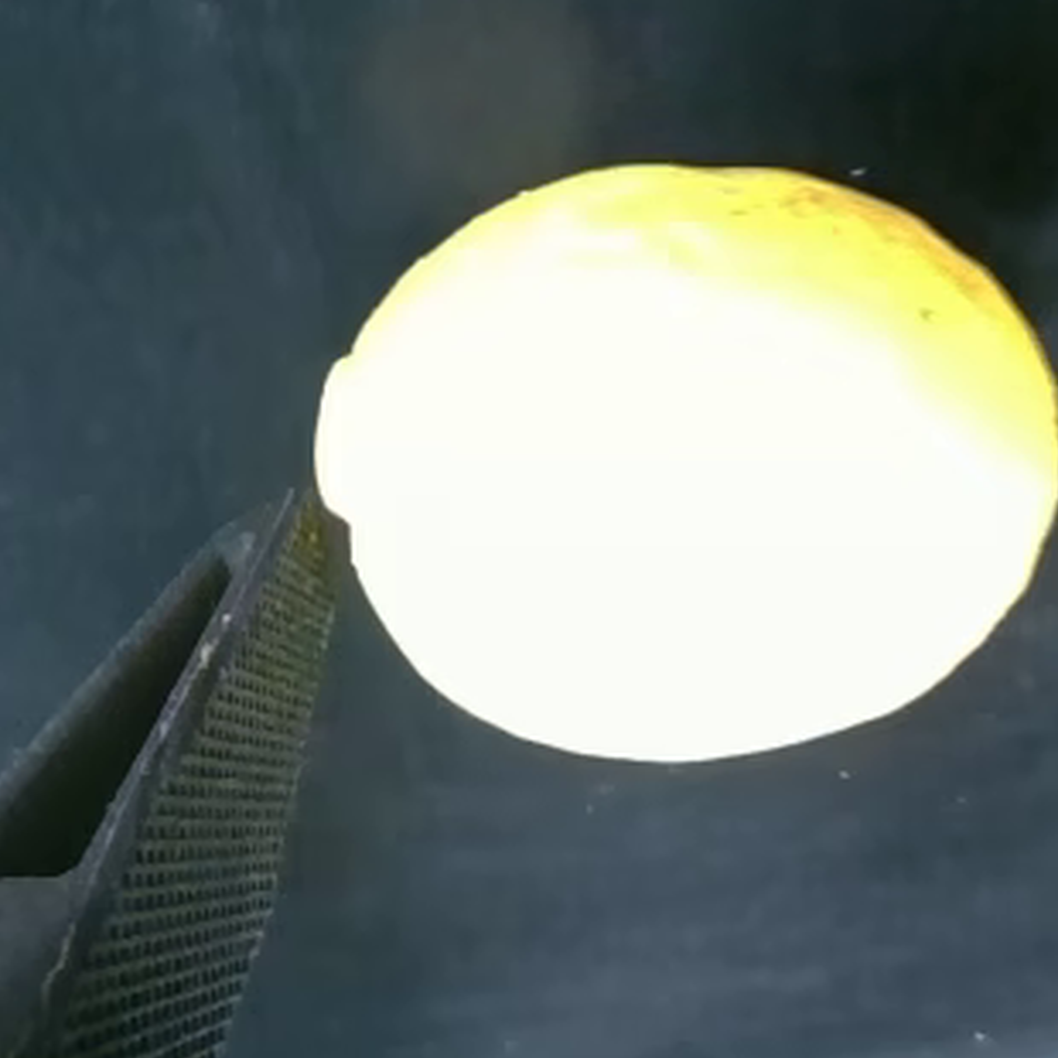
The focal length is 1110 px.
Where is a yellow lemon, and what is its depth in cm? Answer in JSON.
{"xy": [687, 445], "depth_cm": 10.4}
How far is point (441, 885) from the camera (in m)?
0.215
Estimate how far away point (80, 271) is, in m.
0.130
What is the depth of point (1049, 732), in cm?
20.2
